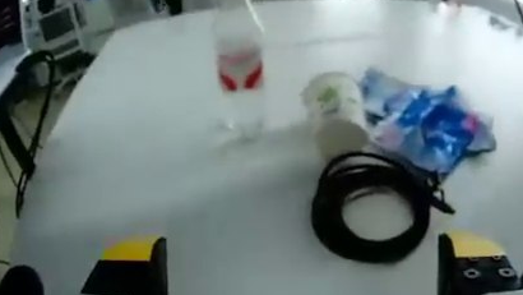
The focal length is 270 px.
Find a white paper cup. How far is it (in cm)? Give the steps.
Pixel: (332, 97)
Edges: (311, 121), (362, 105)
Span in pixels = sqrt((362 - 311)^2 + (121 - 105)^2) = 53 px
Physical span ≈ 5.6 cm
Distance from the camera = focal length * physical span / span in pixels = 270 * 5.6 / 53 = 28.5 cm
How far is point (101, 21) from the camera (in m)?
2.829
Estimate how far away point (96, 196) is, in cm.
23.0
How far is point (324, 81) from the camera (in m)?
0.299
